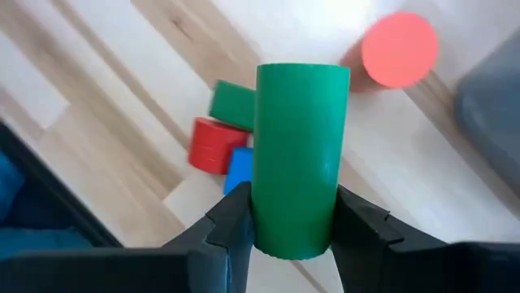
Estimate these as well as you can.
The vertical direction in the picture that takes the green bar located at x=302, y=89 to the red round block located at x=217, y=137 is down.
Since the red round block located at x=217, y=137 won't move, the green bar must go to the left in the image to meet it.
The depth of the green bar relative to the blue block located at x=240, y=165, from the camera's perspective: closer.
the location of the red round block located at x=217, y=137 relative to the green block located at x=231, y=110, in camera left/right, up/down, forward/back: 0.009m to the left, 0.018m down and 0.001m back
Vertical direction in the photo, the blue block located at x=240, y=165 to the green block located at x=231, y=110: up.
